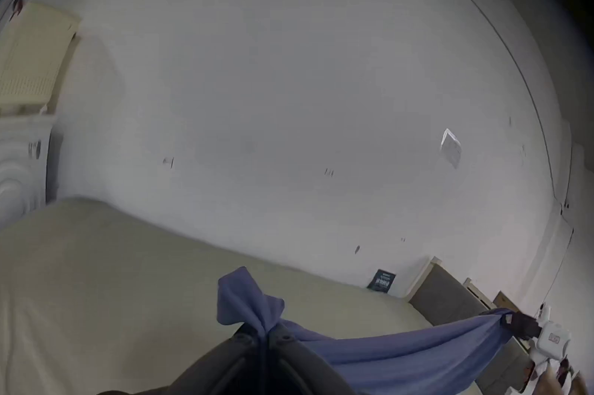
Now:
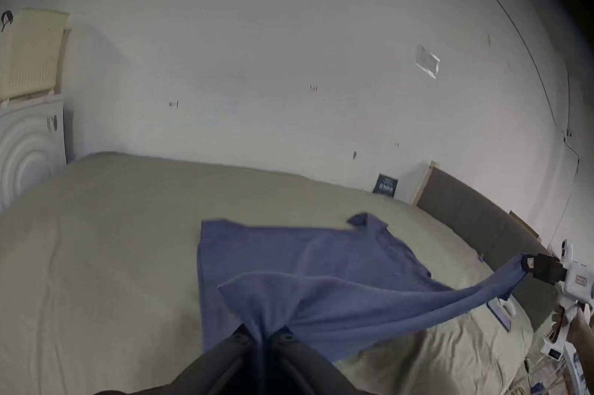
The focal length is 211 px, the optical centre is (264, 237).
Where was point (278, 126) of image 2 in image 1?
[280, 212]
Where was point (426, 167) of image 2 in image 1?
[427, 262]
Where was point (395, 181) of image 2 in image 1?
[392, 276]
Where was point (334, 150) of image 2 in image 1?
[336, 244]
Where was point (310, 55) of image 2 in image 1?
[332, 133]
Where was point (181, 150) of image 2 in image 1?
[167, 217]
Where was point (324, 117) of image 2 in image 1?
[333, 208]
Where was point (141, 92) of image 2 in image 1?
[134, 138]
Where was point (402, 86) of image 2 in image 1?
[421, 178]
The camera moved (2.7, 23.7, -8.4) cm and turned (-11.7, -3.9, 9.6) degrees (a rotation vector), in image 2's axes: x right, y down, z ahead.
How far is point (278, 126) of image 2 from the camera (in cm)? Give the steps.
Same point in image 1: (280, 212)
Lens distortion: too large to triangulate
Depth: about 93.7 cm
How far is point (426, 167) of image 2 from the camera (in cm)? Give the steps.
Same point in image 1: (427, 262)
Lens distortion: too large to triangulate
Depth: about 110.7 cm
